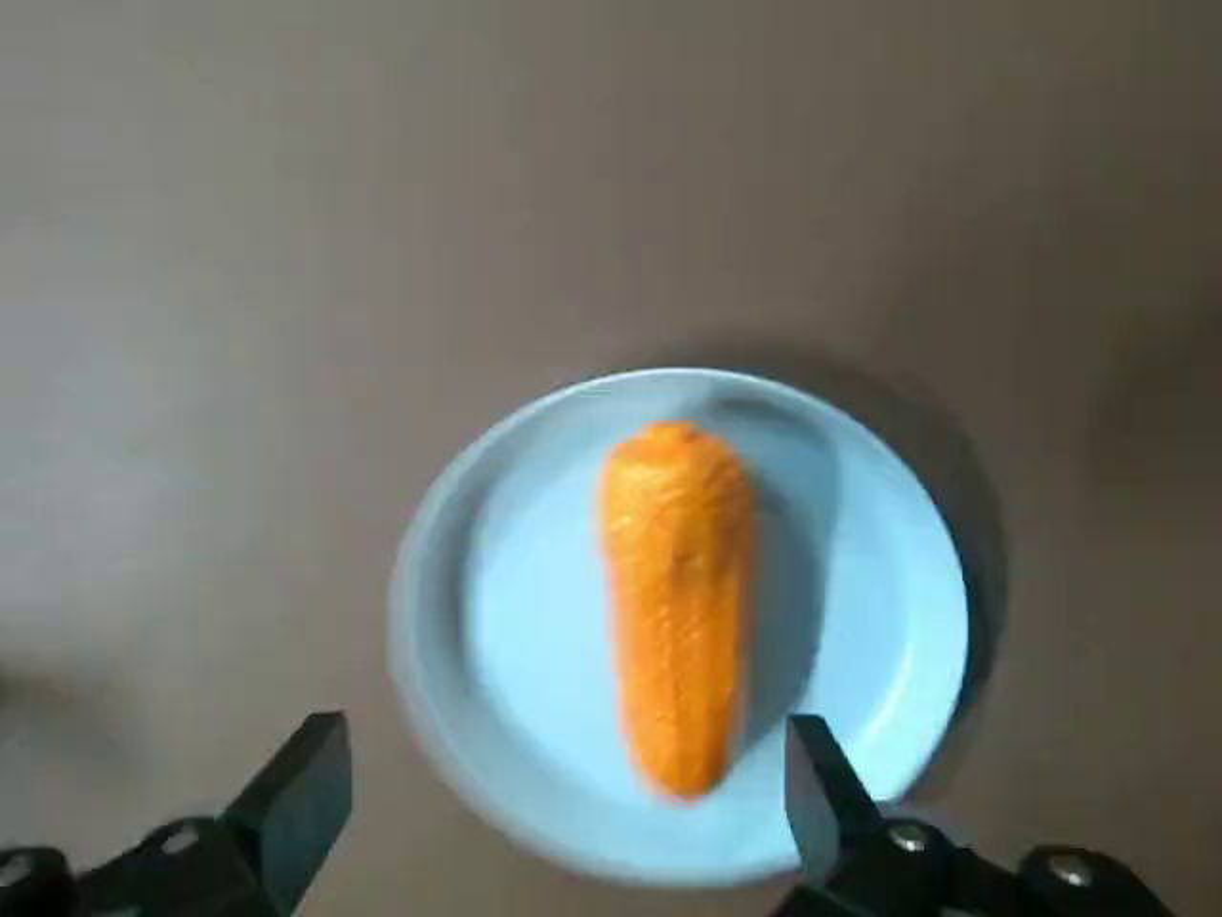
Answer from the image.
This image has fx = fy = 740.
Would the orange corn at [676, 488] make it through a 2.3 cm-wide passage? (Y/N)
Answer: N.
